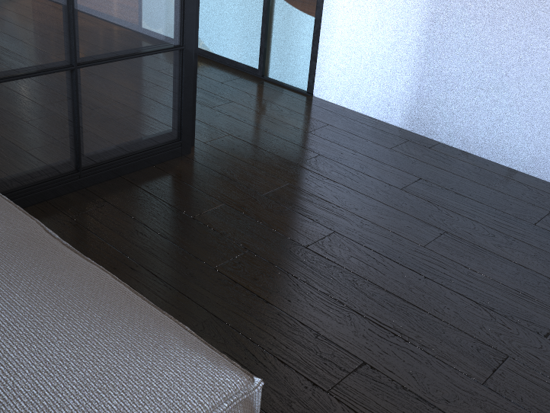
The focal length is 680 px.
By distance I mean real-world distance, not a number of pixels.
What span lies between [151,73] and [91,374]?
1544mm

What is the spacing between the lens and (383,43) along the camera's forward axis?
10.0 ft

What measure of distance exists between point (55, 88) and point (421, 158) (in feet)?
4.93

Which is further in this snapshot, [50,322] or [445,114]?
[445,114]

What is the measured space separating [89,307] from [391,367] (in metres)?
0.81

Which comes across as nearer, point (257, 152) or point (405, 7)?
point (257, 152)

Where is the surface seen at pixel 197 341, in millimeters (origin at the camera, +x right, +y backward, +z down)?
(-133, -1172, 232)

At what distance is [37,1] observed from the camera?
1972 mm

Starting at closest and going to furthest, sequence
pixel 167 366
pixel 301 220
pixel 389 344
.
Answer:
pixel 167 366 → pixel 389 344 → pixel 301 220

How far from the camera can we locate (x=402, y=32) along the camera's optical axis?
298 centimetres

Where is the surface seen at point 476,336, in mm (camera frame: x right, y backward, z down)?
(538, -1817, 346)

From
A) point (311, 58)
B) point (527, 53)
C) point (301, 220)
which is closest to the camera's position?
point (301, 220)

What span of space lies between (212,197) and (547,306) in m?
1.14

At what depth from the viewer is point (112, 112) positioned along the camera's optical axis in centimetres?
234

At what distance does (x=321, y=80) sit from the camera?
3.37 metres

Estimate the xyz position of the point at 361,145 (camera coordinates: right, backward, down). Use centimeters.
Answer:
(37, -291, -26)

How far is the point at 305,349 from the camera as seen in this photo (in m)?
1.71

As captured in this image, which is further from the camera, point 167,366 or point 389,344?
point 389,344

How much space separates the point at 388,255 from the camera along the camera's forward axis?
2.14m

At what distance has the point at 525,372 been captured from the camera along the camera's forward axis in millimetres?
1706

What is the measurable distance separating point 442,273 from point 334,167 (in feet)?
2.51

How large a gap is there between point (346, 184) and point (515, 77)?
836 mm

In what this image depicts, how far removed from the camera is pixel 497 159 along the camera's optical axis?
2.86m
